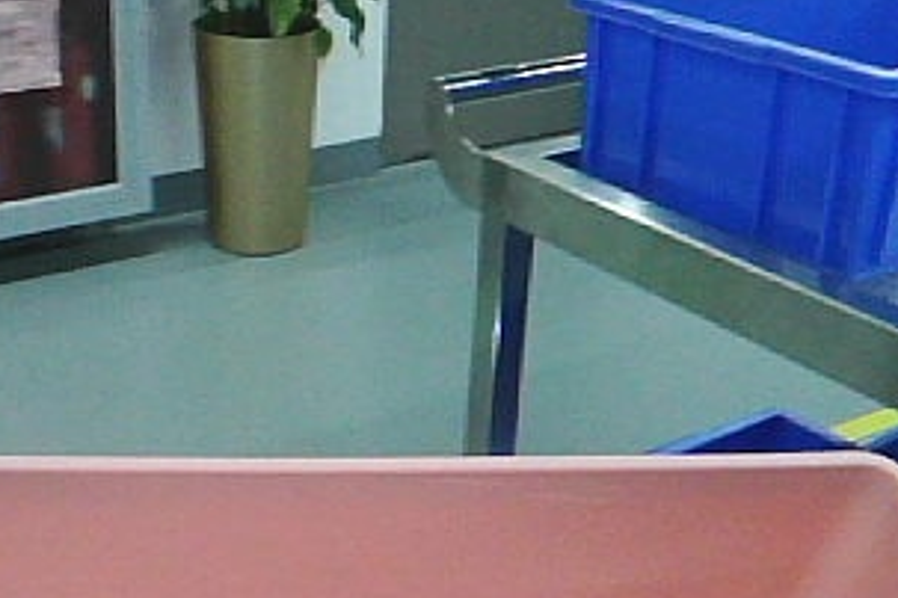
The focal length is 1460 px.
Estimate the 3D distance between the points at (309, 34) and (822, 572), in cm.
296.6
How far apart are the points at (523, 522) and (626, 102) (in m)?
1.01
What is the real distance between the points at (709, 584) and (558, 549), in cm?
5.2
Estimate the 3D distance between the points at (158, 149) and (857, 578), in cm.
300.6
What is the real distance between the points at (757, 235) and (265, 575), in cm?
90.7
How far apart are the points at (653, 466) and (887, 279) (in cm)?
87.6
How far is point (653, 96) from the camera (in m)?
1.31
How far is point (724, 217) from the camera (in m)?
1.26
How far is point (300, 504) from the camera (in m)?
0.41
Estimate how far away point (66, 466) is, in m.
0.40
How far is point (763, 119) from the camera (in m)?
1.22
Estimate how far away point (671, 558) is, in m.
0.43
